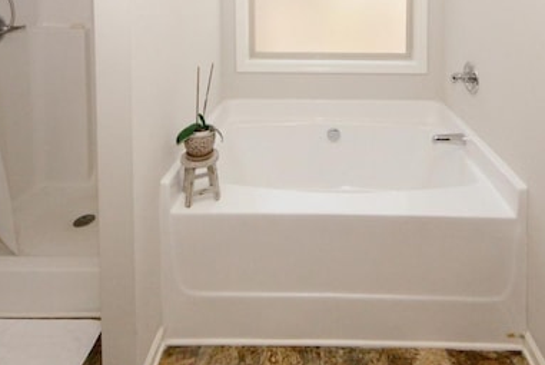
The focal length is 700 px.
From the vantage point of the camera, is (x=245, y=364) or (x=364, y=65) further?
(x=364, y=65)

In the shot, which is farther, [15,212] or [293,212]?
[15,212]

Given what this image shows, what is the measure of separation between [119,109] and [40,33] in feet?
6.63

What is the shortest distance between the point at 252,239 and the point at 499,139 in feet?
3.51

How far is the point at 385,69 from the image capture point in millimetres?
4005

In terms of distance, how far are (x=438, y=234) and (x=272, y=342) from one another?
70 centimetres

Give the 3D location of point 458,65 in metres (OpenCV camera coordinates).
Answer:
(0.94, -0.60, 3.54)

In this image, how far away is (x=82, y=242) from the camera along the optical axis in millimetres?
3134

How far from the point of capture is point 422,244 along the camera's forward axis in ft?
8.01

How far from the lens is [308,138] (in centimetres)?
390

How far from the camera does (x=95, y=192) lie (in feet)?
12.5

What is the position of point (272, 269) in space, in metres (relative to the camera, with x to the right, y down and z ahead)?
(0.00, 0.31, 2.49)

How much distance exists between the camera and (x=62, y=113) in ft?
12.6

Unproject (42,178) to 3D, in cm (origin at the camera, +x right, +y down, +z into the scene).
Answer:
(-127, -2, 389)

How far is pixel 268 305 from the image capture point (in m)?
2.51

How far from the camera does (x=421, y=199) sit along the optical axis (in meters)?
2.55

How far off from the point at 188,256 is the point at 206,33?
1396 millimetres

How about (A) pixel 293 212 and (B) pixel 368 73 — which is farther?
(B) pixel 368 73

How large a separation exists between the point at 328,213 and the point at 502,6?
108 centimetres

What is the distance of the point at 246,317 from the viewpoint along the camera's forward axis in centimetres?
252

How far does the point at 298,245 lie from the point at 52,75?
203cm
